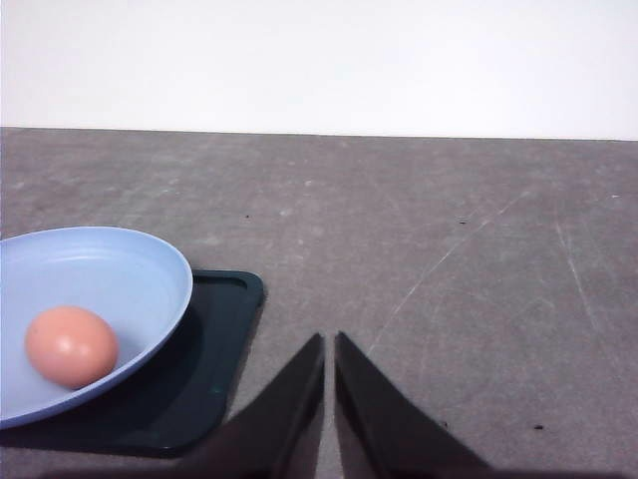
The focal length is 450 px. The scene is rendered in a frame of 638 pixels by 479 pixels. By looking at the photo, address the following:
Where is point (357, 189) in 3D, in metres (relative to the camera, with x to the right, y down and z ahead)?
(0.037, -0.061, 0.552)

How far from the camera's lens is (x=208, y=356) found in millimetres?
301

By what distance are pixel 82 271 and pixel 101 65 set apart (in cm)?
47.4

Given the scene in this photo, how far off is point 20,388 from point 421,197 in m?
0.418

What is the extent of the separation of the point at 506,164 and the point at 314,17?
1.126ft

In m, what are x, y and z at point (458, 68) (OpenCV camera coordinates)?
(0.194, -0.252, 0.672)

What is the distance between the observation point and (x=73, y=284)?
0.358 m

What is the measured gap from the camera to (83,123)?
29.75 inches

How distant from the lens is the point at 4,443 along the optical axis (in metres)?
0.245

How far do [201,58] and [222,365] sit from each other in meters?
0.549

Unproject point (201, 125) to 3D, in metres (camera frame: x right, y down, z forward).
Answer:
(-0.207, -0.186, 0.744)

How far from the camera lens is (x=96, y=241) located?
0.384m

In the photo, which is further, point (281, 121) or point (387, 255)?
point (281, 121)

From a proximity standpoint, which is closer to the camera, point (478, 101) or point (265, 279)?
point (265, 279)

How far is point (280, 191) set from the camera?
21.43 inches

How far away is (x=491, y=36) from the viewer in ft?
2.125

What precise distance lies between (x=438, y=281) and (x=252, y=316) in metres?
0.159

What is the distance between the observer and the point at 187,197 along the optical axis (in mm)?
529

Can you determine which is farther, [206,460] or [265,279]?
[265,279]

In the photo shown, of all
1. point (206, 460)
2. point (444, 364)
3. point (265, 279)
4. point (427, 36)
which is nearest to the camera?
point (206, 460)

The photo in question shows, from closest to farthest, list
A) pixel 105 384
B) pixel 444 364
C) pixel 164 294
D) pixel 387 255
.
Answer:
pixel 105 384, pixel 444 364, pixel 164 294, pixel 387 255

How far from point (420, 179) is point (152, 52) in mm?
452

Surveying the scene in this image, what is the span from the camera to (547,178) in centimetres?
58.3
